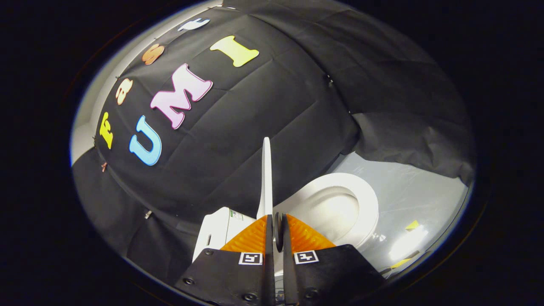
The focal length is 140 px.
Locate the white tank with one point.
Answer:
(216, 231)

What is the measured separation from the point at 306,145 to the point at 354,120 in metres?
0.546

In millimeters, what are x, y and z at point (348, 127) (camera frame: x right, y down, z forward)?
(621, -276, 1036)

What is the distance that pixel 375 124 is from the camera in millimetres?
835

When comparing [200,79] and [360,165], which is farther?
[360,165]

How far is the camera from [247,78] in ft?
2.186

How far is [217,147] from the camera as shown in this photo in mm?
794

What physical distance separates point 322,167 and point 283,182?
36.0cm

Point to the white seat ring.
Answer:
(369, 204)

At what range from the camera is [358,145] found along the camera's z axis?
1.153 metres

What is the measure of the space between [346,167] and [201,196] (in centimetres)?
127.9

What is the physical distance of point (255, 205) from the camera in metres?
1.089

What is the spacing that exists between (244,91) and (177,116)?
17.92 inches

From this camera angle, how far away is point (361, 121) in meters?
0.963

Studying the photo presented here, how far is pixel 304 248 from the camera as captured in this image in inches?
3.07

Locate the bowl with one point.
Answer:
(335, 212)

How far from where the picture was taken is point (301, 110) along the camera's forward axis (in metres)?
0.839

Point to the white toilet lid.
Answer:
(266, 178)

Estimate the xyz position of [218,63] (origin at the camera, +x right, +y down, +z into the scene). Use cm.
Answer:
(-34.3, -62.4, 57.5)

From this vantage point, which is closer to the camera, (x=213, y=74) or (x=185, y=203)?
(x=213, y=74)

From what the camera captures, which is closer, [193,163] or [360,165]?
[193,163]
